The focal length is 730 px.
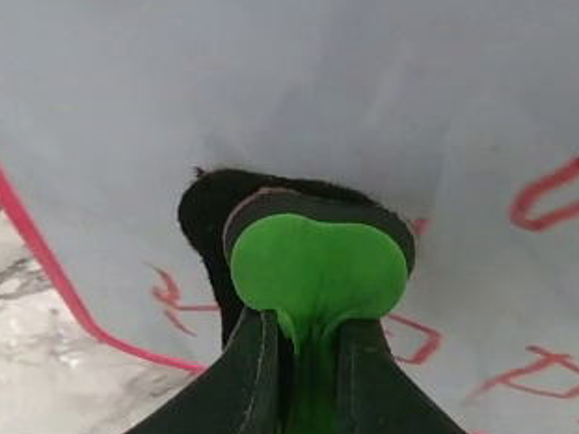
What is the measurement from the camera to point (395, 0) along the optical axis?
10.4 cm

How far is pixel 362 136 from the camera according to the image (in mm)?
130

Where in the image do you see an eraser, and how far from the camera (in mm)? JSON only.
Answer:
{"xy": [315, 261], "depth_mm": 133}

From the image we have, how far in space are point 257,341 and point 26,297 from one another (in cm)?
17.5

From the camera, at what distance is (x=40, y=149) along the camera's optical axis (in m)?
0.17

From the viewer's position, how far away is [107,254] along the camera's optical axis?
0.20m

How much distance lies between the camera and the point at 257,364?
0.11m

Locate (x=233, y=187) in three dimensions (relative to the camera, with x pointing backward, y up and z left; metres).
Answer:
(-0.152, 0.006, 0.011)

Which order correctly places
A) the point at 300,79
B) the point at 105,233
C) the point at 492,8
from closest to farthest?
the point at 492,8
the point at 300,79
the point at 105,233

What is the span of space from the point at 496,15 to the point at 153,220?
10.3 centimetres

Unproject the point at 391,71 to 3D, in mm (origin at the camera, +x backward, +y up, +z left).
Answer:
(-116, 23, -16)

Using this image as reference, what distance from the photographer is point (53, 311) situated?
0.895 ft

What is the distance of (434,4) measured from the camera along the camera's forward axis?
10.3cm

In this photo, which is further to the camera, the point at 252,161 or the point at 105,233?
the point at 105,233

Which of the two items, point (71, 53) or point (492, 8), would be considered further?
point (71, 53)

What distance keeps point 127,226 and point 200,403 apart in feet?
0.31

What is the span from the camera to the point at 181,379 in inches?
10.88

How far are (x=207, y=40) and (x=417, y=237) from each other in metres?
0.06
